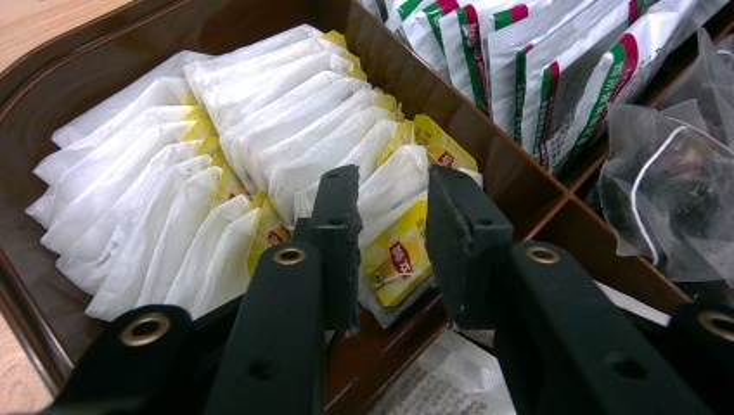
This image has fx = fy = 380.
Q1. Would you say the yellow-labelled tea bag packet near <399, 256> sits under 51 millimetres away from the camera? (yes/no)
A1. No.

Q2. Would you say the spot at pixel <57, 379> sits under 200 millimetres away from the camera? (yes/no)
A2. Yes.

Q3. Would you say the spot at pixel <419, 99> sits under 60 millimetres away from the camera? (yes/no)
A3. No.

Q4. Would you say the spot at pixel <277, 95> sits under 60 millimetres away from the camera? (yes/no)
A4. No.

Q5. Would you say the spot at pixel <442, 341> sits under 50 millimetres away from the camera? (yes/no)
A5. No.

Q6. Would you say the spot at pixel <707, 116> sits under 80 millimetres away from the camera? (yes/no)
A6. No.

